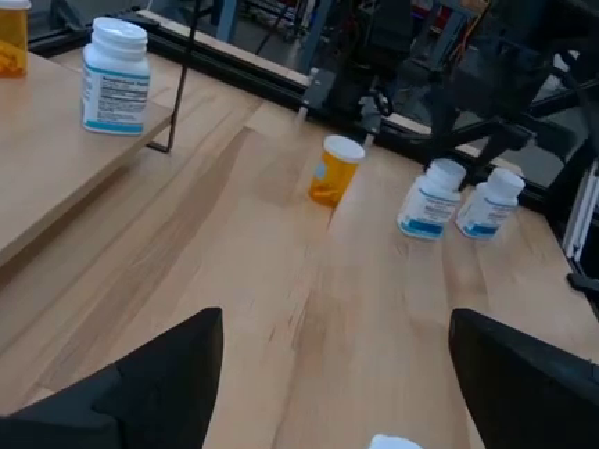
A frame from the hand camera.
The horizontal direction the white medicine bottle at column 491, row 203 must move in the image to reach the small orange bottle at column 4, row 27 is left.
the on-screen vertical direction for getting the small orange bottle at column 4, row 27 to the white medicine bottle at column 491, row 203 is down
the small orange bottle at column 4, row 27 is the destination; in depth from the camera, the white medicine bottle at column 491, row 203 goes closer
